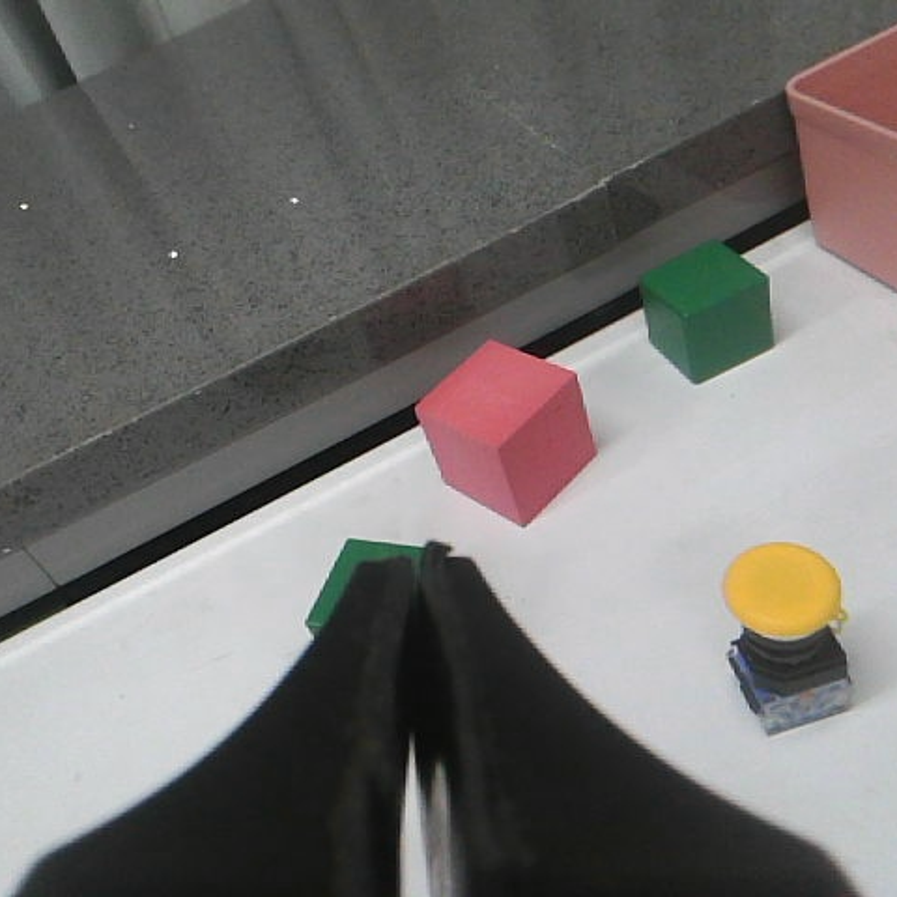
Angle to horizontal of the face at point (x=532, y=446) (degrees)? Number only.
90

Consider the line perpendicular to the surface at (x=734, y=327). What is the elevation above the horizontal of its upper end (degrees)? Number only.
0

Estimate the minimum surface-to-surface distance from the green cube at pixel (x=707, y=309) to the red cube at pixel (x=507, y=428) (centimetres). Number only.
6.4

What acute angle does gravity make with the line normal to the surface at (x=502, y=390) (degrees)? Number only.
1

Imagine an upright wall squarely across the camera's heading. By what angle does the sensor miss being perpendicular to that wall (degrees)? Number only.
47

